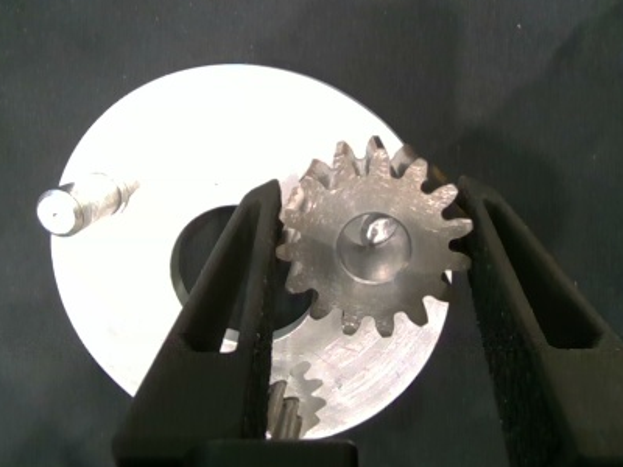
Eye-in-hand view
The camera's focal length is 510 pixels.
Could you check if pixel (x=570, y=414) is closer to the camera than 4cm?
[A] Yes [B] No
B
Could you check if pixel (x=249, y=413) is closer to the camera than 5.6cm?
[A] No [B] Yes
A
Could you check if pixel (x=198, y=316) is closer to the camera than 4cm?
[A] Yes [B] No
B
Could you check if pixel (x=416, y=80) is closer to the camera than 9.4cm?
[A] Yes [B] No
B
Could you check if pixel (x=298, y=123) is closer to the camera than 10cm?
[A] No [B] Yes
A
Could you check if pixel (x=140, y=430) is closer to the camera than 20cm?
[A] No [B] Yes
B
